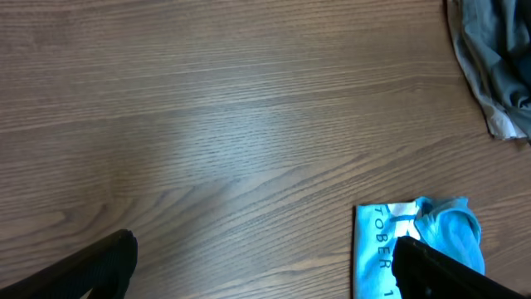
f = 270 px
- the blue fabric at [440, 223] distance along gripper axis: 202 millimeters
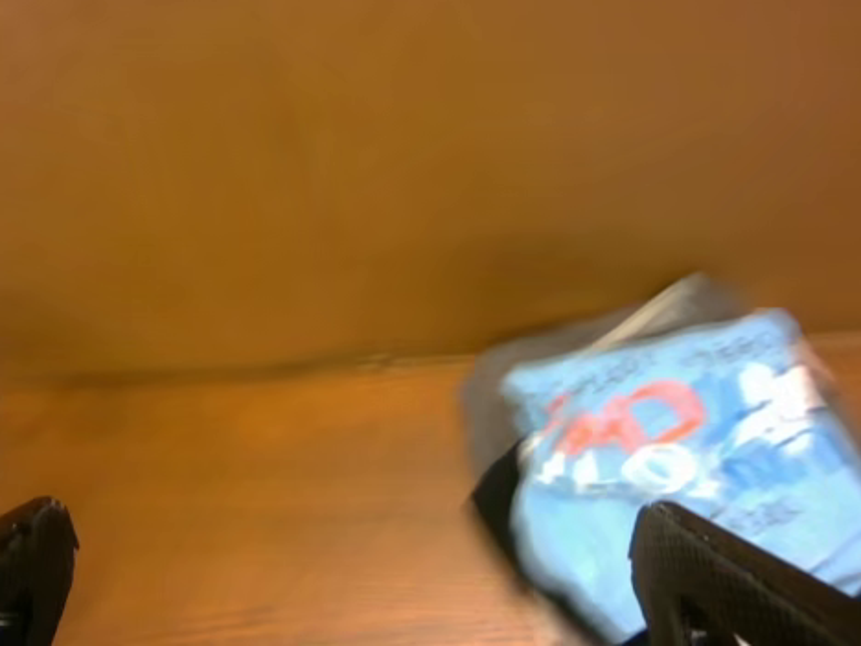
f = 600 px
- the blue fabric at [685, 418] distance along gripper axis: 293 millimeters
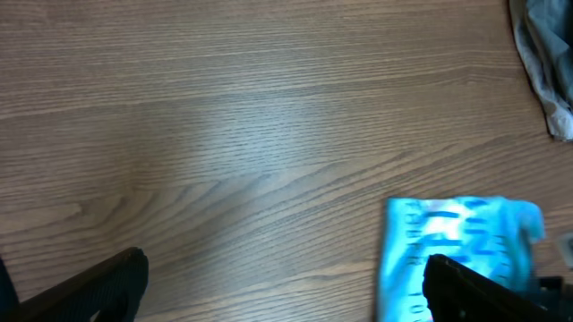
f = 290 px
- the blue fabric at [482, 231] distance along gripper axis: 231 millimeters
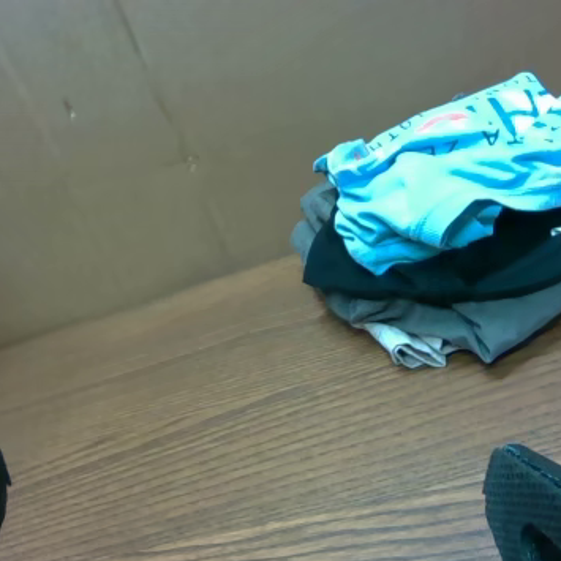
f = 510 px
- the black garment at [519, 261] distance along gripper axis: 251 millimeters
